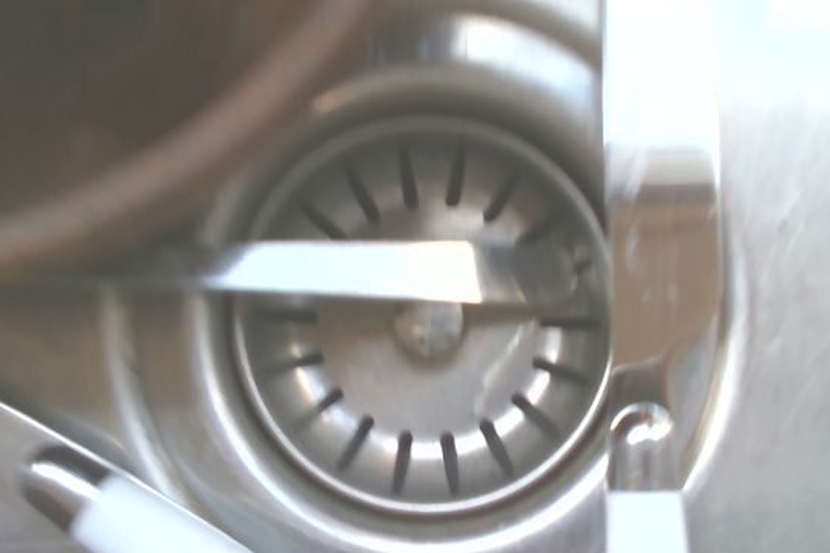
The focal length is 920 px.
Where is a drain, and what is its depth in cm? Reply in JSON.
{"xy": [431, 409], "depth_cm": 20.0}
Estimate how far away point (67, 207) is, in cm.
12.4
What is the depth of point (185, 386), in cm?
17.4
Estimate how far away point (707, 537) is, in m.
0.173
